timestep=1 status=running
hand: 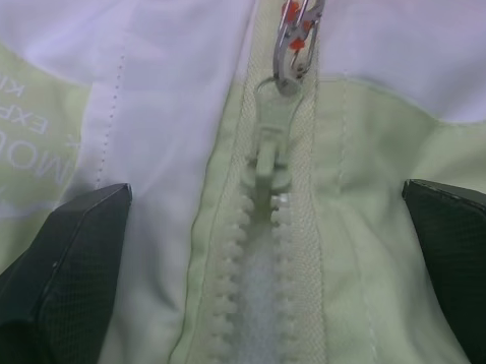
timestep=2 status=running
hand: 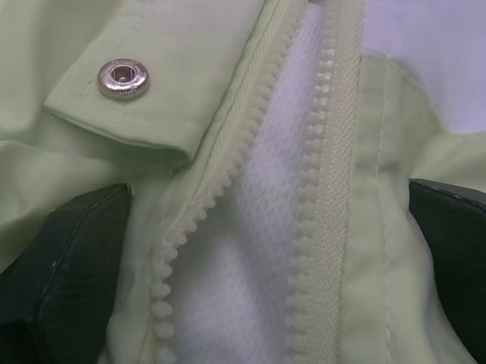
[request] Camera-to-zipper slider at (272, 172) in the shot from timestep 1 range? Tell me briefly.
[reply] 3.6 inches, roughly.
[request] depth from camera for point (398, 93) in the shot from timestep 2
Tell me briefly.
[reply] Estimated at 4.0 inches.
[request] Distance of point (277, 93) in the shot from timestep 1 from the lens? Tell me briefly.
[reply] Estimated at 3.9 inches.
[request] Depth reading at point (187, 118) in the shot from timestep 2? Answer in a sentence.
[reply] It's 3.5 inches away.
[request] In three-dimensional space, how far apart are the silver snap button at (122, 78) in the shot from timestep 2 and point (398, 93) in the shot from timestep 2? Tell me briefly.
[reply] roughly 2.6 inches
